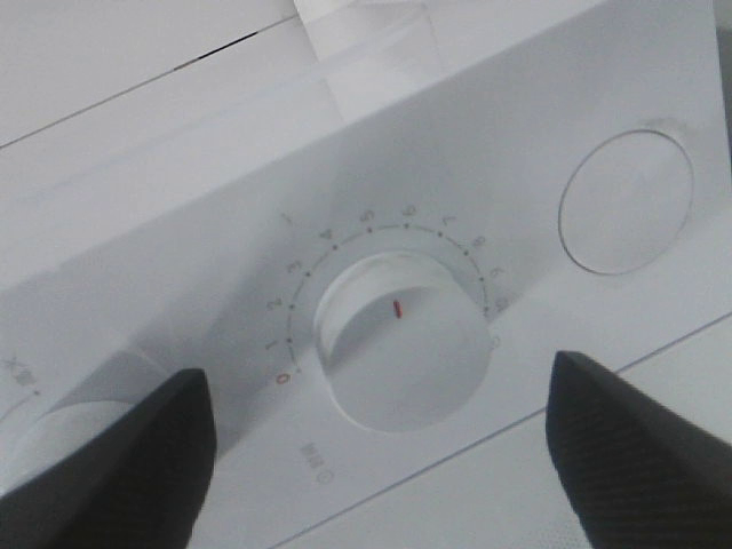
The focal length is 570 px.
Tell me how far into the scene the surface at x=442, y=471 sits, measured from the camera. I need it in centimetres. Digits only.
14.7
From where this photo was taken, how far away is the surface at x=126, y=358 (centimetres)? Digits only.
11.7
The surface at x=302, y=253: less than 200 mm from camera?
Yep
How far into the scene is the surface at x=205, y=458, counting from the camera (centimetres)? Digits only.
12.4
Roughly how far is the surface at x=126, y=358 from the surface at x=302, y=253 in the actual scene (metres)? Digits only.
0.042
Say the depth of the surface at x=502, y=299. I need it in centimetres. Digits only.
13.4
